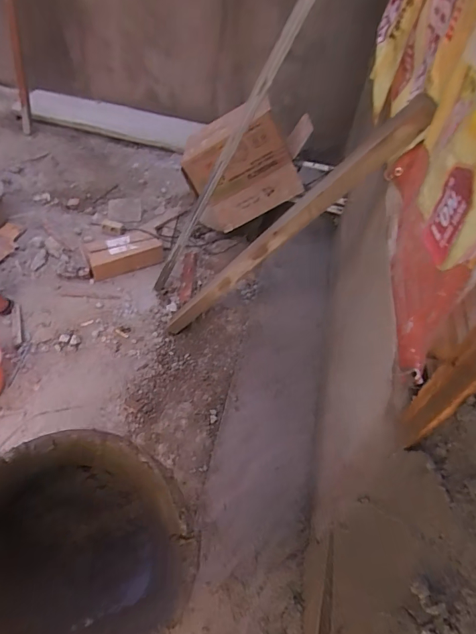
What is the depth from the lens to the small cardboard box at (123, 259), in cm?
182.4
